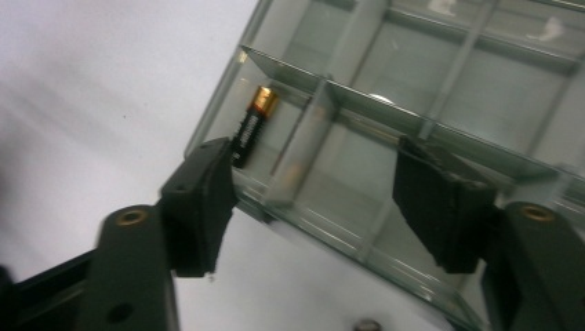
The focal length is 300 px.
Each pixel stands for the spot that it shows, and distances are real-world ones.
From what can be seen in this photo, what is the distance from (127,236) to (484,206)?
0.08 m

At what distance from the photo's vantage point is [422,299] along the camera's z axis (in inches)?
4.46

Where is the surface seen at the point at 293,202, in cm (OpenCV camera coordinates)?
(0.1, 2.0, 17.0)

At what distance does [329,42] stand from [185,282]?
0.17 metres

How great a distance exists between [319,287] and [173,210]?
11.7cm

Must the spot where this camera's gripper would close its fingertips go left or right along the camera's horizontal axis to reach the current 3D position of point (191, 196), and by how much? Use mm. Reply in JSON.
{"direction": "left", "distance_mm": 32}

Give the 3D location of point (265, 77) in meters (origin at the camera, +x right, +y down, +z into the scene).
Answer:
(-0.015, -0.053, 0.179)

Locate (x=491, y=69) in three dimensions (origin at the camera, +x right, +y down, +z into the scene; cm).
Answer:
(10.0, -4.8, 14.9)

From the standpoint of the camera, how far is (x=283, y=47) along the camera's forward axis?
18.5 centimetres

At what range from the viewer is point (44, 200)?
0.772 ft

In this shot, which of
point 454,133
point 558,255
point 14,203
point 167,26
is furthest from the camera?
point 14,203

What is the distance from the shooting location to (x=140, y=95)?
21.7 centimetres

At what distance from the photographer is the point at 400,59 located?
16.2 centimetres

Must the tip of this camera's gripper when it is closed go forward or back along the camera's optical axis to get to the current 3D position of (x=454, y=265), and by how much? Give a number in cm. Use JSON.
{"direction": "back", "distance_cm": 3.7}

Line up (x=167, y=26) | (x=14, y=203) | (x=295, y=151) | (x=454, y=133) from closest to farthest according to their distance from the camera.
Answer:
(x=454, y=133)
(x=295, y=151)
(x=167, y=26)
(x=14, y=203)

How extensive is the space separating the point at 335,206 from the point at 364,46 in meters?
0.09

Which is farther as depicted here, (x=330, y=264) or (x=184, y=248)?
(x=330, y=264)

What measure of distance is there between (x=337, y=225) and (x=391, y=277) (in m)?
0.05

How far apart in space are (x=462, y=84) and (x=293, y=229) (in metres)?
0.12

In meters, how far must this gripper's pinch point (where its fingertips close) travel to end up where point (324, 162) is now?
0.06

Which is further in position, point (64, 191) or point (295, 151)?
point (64, 191)

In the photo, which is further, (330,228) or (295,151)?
(330,228)

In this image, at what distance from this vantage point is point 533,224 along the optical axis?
6.3 cm

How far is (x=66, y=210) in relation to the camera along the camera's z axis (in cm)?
22.7

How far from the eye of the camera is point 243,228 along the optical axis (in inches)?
7.11

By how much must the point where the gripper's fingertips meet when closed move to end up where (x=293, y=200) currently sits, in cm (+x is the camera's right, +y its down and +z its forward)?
(-0.8, 1.1, 5.8)

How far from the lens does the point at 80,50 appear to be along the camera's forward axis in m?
0.24
